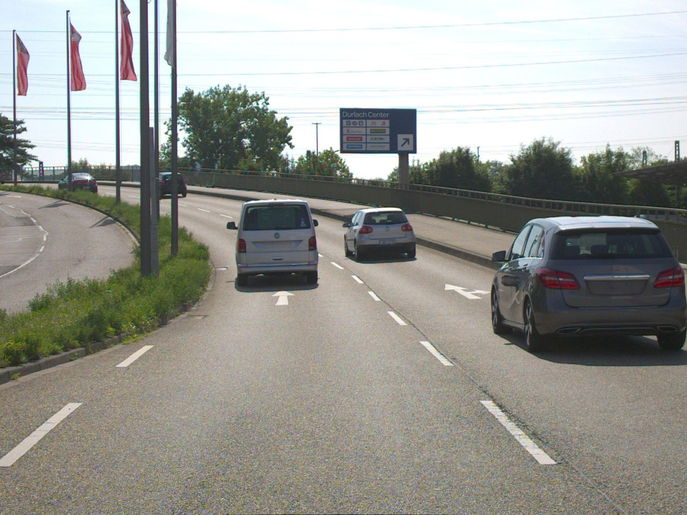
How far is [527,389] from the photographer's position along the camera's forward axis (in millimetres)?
12351

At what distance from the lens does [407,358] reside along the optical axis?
583 inches

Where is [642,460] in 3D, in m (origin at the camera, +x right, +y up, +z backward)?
(1.84, -1.24, -9.10)

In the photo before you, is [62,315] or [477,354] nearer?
[477,354]

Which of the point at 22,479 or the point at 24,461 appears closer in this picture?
the point at 22,479

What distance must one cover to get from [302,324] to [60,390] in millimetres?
7287

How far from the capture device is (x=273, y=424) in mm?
10432

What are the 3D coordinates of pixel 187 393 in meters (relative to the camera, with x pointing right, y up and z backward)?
(-1.28, -1.11, -12.05)

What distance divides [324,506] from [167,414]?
3466mm

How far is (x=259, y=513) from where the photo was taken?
24.5 ft

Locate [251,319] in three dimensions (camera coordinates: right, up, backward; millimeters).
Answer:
(-1269, -852, -20356)

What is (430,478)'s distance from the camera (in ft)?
27.8

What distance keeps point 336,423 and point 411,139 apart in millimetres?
56173

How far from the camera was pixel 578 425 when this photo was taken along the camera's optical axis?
10.4 metres

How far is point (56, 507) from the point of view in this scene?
7.62m

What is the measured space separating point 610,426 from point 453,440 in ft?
4.09

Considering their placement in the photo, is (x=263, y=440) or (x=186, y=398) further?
(x=186, y=398)

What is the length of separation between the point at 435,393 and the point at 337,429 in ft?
6.69

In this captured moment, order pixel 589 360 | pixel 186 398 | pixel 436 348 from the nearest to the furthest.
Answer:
pixel 186 398, pixel 589 360, pixel 436 348

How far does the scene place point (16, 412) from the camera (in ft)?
35.7

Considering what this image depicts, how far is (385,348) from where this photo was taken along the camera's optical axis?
52.0 feet

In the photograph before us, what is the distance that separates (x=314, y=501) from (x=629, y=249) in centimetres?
839

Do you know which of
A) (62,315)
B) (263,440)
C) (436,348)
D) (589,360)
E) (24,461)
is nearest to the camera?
(24,461)
